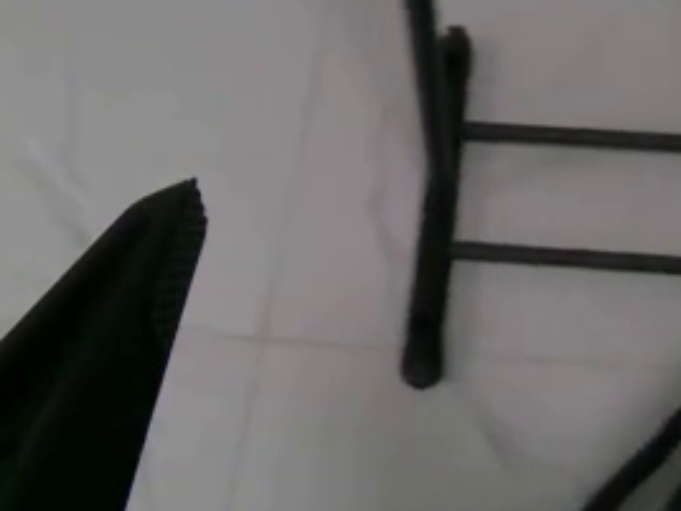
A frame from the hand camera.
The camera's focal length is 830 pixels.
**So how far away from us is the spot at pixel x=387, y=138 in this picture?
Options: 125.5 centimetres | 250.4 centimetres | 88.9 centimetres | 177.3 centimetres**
88.9 centimetres

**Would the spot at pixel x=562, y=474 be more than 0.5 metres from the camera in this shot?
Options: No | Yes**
Yes

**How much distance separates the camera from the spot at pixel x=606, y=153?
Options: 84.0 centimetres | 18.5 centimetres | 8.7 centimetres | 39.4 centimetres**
84.0 centimetres

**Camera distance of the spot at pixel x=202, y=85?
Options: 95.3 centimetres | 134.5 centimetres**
95.3 centimetres

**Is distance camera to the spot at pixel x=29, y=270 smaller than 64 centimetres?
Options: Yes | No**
No

